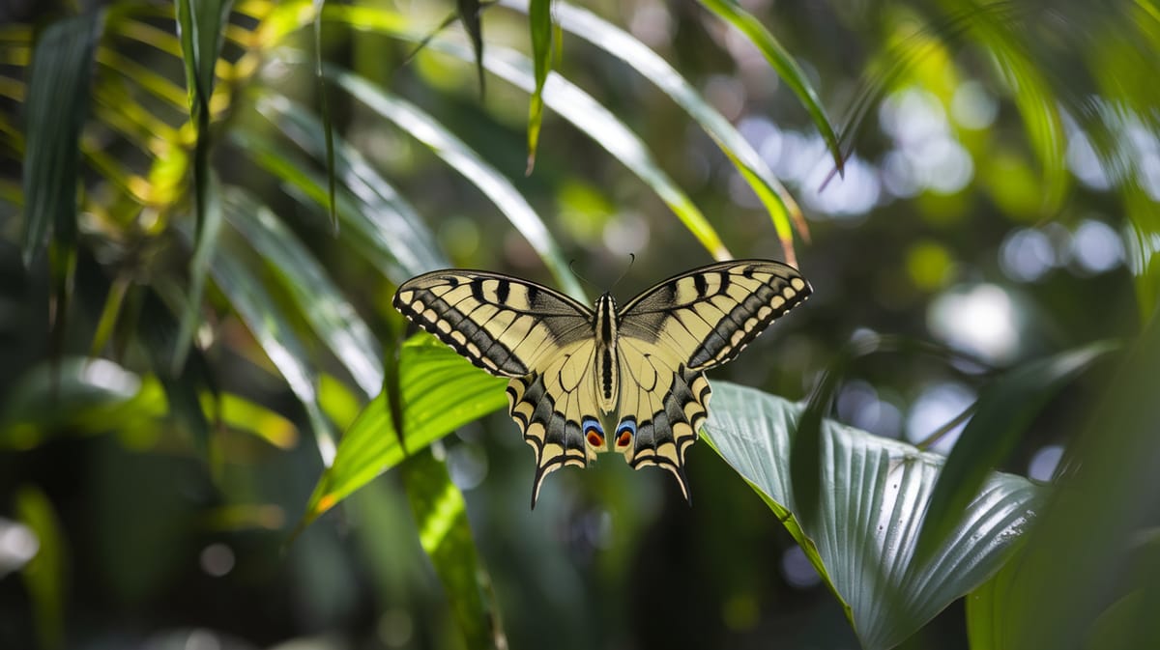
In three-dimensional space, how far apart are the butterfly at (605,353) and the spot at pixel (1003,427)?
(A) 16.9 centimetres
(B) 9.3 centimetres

(B) 9.3 centimetres

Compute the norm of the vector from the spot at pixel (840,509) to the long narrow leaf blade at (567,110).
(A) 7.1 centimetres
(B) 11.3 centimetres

(B) 11.3 centimetres

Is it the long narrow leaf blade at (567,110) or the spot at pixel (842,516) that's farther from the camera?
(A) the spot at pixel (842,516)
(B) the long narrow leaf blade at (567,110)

(B) the long narrow leaf blade at (567,110)

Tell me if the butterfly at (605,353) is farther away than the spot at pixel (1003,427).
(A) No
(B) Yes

(B) Yes

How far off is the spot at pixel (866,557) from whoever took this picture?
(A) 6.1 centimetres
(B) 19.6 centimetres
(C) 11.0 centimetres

(B) 19.6 centimetres

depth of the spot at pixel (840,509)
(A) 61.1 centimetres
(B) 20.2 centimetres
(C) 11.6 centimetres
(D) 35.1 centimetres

(B) 20.2 centimetres

